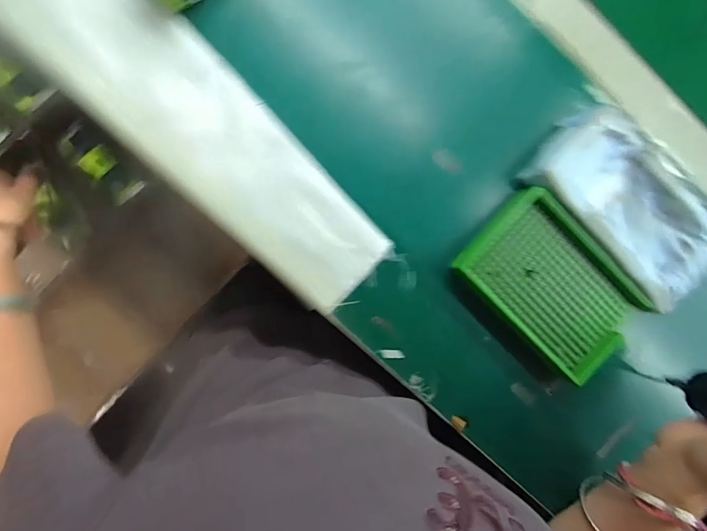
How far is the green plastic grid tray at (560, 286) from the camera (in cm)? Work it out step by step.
Edges: (490, 218), (621, 349)
Physical span ≈ 15.3 cm
Apparent span = sqrt((621 - 490)^2 + (349 - 218)^2) = 185 px
Focal length ≈ 410 px
Distance from the camera = focal length * physical span / apparent span = 410 * 15.3 / 185 = 33.9 cm
